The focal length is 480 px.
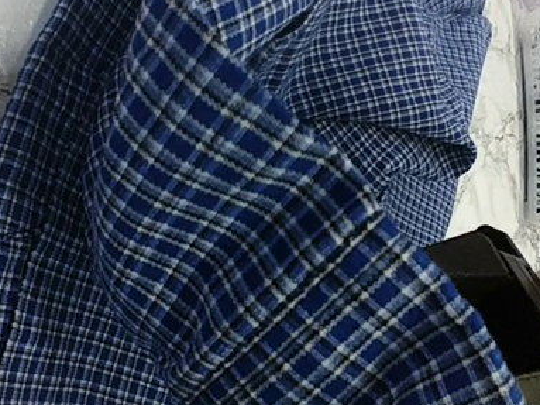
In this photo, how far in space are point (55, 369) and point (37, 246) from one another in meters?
0.040

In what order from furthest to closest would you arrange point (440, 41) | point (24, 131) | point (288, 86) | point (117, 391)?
point (440, 41)
point (288, 86)
point (117, 391)
point (24, 131)

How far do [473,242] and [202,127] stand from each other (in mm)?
114

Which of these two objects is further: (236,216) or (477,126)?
(477,126)

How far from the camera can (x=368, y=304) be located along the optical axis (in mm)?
78

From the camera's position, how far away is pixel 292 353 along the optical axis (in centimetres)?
8.3

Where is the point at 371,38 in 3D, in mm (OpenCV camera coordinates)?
(44, -72, 197)

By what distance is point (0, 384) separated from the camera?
0.117m

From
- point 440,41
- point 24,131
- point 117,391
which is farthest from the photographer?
point 440,41

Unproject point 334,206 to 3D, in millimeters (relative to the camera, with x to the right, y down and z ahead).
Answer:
(11, 1, 79)

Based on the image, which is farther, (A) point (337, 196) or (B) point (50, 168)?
(B) point (50, 168)

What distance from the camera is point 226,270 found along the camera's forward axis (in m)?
0.089

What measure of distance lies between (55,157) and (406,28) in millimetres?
159

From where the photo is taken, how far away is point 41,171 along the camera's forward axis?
0.425 feet

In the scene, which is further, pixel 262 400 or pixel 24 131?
pixel 24 131

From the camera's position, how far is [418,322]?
75 mm

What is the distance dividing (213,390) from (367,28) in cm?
16.5

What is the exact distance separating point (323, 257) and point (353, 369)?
0.068ft

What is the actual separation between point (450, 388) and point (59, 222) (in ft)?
0.383

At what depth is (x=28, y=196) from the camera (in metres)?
0.126

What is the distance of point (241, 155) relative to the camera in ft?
0.265

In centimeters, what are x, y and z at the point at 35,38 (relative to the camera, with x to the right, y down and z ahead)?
(-7.1, -4.8, 12.5)

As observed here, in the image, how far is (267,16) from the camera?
0.126 meters
